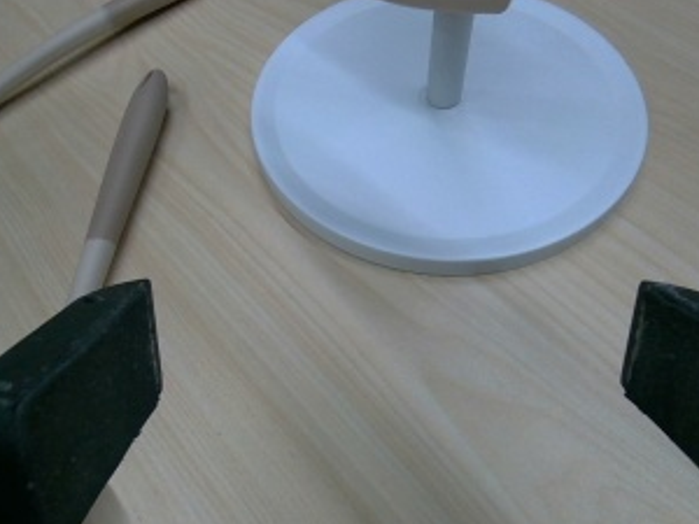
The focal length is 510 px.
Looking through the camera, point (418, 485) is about 18.9 centimetres away.
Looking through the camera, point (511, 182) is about 24.4 centimetres away.
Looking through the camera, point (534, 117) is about 26.5 centimetres away.
